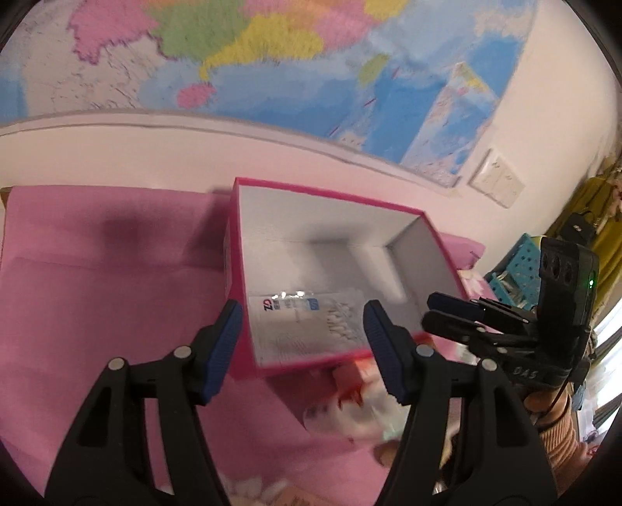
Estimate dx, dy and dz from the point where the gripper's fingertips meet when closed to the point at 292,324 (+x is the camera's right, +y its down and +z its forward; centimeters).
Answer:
(-0.9, 4.8, 10.9)

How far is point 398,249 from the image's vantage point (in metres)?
0.382

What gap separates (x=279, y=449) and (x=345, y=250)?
27.6cm

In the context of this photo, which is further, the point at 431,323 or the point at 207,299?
the point at 207,299

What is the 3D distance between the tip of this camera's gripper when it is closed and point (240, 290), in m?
0.053

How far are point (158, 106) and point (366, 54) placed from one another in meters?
0.220

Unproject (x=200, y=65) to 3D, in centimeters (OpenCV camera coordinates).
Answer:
(-9.5, -16.9, 16.4)

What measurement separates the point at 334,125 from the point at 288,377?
275mm

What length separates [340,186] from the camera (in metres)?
0.318

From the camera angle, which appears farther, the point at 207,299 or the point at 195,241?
the point at 195,241

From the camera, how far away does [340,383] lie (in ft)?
0.696

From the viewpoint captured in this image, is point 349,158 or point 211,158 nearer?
point 211,158

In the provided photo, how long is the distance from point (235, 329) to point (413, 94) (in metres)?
0.301

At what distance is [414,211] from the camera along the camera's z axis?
1.074 feet

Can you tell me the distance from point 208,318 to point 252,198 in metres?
0.134

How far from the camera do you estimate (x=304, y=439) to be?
17.0cm

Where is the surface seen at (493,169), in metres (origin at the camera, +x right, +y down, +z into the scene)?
(0.371, -0.146, 0.334)

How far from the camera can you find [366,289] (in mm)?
321

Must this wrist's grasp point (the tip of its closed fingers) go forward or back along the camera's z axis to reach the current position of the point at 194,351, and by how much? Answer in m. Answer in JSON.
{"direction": "back", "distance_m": 0.056}

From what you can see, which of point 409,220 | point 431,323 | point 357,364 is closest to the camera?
point 431,323

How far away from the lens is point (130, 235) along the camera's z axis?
9.36 inches

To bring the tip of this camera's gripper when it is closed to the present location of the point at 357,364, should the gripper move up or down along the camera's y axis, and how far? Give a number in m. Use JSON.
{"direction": "down", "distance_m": 0.074}

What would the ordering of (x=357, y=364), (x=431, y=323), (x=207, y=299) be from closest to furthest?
(x=431, y=323)
(x=357, y=364)
(x=207, y=299)

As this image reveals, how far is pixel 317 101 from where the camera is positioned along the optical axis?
0.220 metres

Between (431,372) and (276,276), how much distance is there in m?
0.232

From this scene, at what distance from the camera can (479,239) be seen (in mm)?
522

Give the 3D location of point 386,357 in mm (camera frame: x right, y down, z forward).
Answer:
(33, 44, 82)
